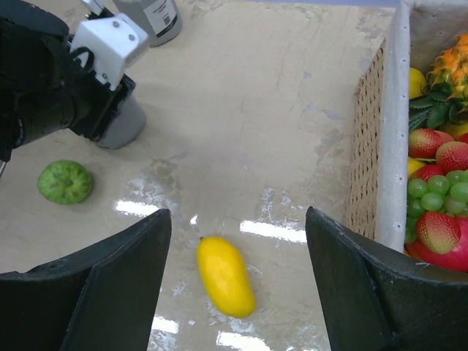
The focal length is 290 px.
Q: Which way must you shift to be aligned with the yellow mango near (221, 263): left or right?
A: left
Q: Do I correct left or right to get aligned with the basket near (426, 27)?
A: right
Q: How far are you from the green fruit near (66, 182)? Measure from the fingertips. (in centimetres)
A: 40.3 cm
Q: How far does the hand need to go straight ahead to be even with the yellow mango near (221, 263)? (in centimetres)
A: 8.1 cm
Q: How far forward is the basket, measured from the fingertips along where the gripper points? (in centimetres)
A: 30.4 cm
